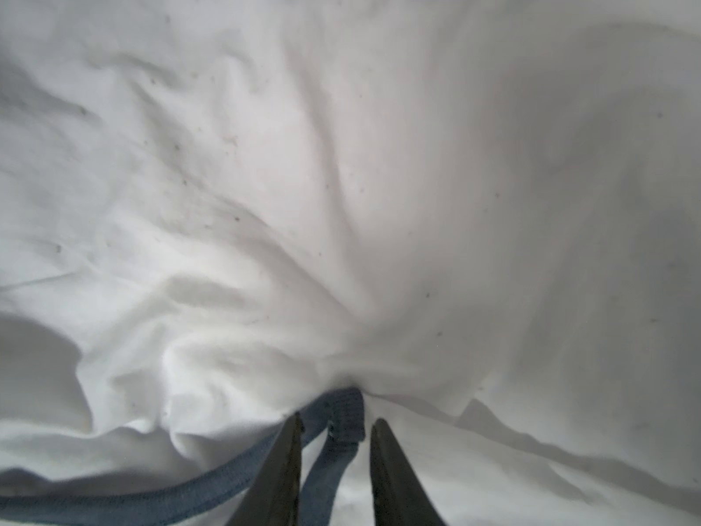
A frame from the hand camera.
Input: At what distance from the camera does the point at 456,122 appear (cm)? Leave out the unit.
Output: 12.8
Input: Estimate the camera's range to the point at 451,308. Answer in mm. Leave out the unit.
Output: 133
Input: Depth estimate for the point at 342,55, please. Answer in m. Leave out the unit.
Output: 0.120
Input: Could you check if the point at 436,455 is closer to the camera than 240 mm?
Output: Yes
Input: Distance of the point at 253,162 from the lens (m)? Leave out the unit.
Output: 0.118
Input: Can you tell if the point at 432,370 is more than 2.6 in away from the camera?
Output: Yes
